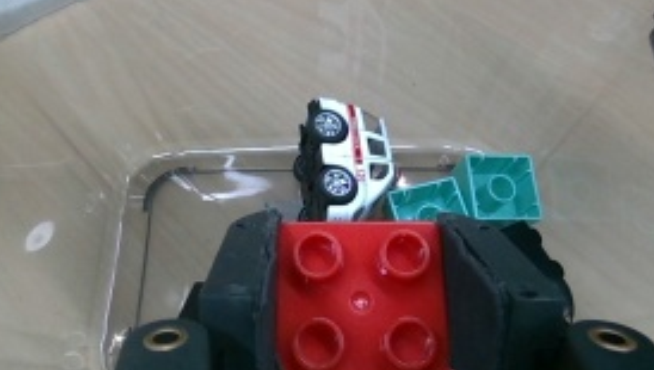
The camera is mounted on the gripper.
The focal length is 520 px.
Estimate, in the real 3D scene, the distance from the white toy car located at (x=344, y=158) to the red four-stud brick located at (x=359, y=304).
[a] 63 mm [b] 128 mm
b
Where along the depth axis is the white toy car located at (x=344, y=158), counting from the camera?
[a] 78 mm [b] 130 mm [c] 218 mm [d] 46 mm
c
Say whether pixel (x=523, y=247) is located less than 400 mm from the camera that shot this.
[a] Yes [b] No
a
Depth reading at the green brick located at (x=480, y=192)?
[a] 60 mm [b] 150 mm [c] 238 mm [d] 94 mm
c
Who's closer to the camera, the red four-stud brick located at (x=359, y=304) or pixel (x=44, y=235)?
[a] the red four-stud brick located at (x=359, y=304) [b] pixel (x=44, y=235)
a
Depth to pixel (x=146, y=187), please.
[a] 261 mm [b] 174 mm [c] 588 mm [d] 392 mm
a
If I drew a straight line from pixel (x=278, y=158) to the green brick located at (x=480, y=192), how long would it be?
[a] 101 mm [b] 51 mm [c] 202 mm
a
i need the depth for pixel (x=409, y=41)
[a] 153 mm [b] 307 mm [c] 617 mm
b
